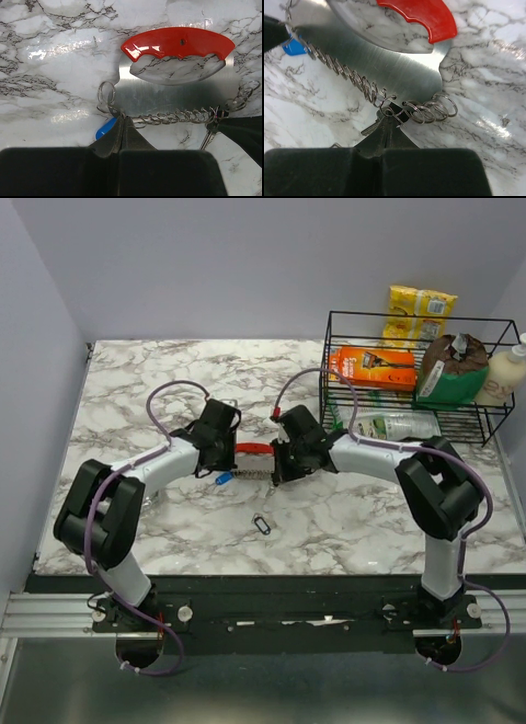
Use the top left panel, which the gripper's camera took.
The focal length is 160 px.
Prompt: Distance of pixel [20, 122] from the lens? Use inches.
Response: Estimated at 6.5 in.

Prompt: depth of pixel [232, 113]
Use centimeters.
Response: Close to 19.3 cm.

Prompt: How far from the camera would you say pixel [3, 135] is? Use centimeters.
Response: The depth is 16.7 cm.

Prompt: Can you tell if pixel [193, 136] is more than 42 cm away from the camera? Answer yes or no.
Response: No.

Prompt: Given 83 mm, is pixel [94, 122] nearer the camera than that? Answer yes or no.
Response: No.

